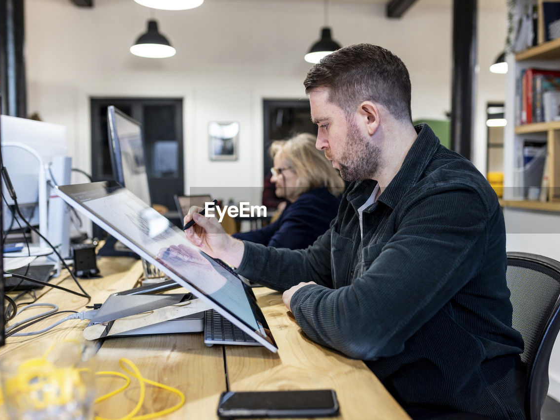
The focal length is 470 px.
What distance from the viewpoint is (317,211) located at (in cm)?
191

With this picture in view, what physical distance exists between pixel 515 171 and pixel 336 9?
415 centimetres

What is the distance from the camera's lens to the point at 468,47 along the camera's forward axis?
4.07m

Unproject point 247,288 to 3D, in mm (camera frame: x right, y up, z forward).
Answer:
(-81, -197, 1168)

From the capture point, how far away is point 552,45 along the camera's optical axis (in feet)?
7.02

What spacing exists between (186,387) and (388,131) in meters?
0.66

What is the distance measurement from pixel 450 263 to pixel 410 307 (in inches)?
3.9

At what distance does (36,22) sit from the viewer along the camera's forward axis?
540cm

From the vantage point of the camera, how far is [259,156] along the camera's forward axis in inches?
227

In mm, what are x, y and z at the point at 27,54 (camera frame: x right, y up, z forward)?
(-2887, 1776, 5374)

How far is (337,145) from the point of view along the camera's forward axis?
1.03m

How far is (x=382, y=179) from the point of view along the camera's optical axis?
104cm

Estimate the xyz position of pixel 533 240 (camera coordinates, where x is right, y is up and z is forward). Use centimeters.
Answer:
(121, -15, 221)

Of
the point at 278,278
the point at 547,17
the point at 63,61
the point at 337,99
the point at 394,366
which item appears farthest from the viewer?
the point at 63,61

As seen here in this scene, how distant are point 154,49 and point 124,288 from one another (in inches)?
143

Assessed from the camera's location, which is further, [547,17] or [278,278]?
[547,17]

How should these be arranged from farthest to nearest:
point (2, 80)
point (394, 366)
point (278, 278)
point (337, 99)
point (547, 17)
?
point (2, 80)
point (547, 17)
point (278, 278)
point (337, 99)
point (394, 366)

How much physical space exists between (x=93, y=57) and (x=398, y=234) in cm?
552

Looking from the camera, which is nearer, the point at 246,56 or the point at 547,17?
the point at 547,17

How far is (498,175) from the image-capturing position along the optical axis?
4862mm

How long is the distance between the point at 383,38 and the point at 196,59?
2362mm

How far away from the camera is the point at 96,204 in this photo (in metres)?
0.76
